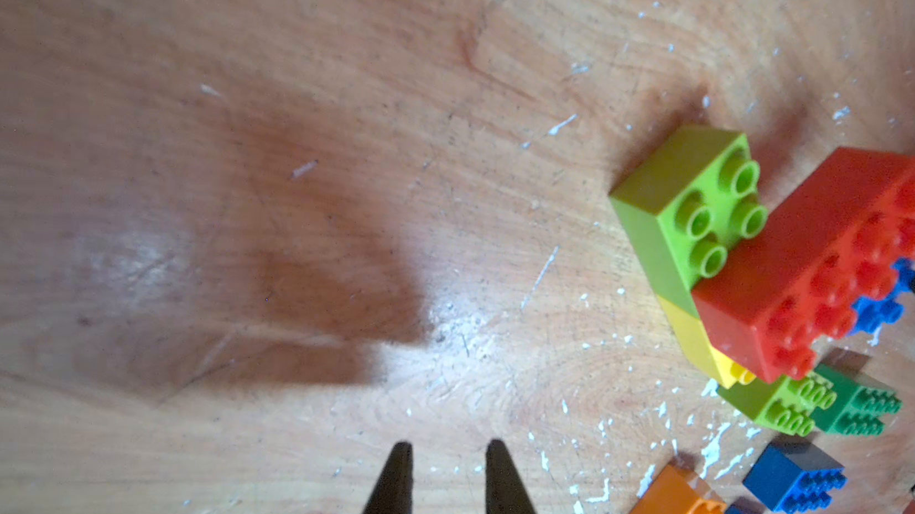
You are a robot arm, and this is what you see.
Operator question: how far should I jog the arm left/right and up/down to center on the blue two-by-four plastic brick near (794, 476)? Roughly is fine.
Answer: Right: 8 inches, down: 5 inches
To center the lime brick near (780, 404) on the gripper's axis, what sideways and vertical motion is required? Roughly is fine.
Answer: Right: 6 inches, down: 2 inches
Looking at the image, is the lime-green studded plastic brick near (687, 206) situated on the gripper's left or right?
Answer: Right
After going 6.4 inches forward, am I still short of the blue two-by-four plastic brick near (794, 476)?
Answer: No
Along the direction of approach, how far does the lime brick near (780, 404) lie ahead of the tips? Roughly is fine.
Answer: Approximately 2 inches
